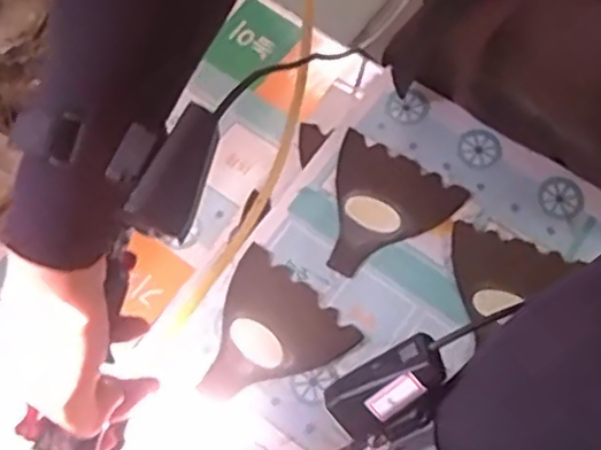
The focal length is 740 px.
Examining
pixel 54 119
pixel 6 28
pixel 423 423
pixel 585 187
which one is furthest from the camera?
pixel 585 187

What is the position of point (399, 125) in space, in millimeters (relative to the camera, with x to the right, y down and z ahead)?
(92, -92, 685)

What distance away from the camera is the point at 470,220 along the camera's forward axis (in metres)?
0.651

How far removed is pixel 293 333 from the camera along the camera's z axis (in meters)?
0.620

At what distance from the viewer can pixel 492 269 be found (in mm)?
634

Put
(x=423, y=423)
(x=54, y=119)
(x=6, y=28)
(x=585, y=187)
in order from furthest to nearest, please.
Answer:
(x=585, y=187)
(x=6, y=28)
(x=423, y=423)
(x=54, y=119)

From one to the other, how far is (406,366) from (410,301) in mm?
220

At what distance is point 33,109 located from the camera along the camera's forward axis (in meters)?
0.369

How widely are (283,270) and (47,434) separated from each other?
277 millimetres

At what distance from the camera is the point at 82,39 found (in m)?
0.375

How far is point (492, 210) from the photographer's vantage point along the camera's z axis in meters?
0.657

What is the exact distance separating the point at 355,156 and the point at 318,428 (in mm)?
243

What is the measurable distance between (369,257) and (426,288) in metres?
0.056

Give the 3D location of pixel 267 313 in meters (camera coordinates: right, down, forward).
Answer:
(-0.028, 0.075, 0.624)

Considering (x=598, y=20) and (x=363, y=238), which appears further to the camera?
(x=363, y=238)

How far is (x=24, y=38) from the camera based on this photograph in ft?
1.969

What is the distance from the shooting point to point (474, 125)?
0.682m

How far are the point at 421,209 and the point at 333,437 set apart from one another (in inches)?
8.30

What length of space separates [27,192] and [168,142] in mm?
73

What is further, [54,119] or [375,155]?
[375,155]

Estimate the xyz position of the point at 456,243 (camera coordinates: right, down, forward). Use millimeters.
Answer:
(136, 17, 640)

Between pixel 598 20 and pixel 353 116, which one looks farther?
pixel 353 116

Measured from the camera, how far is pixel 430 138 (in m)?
0.678
